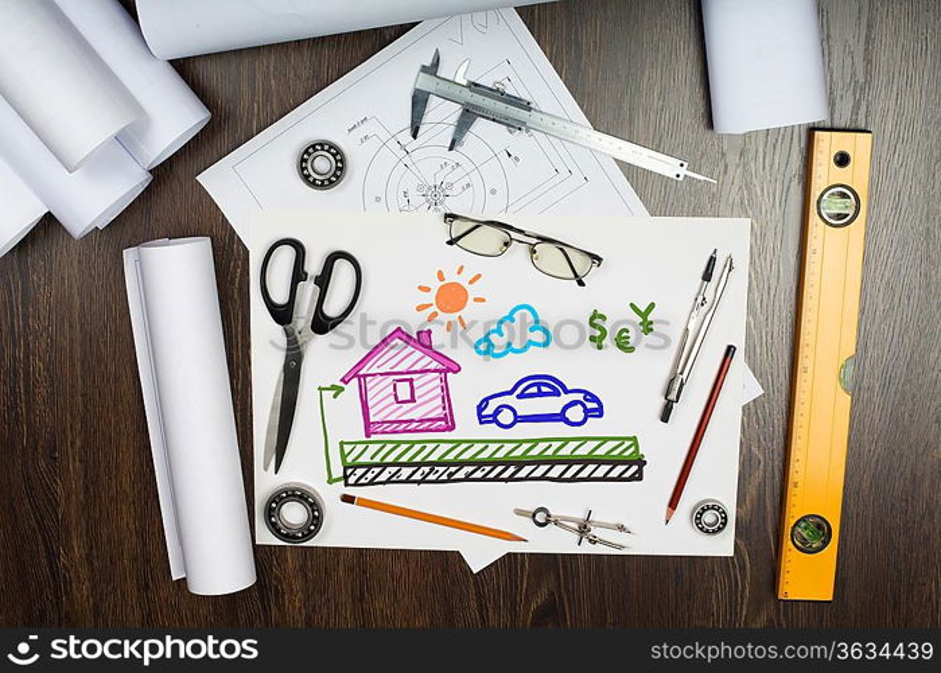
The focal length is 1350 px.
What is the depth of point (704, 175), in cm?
113.2
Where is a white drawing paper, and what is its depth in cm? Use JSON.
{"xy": [479, 378], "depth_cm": 115.4}
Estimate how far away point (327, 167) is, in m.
1.130
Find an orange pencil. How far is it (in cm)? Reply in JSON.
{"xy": [431, 518], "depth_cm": 117.1}
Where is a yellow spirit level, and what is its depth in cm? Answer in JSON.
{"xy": [823, 361], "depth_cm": 114.1}
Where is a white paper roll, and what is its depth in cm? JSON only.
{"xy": [189, 413], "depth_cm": 111.5}
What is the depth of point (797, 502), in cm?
115.5
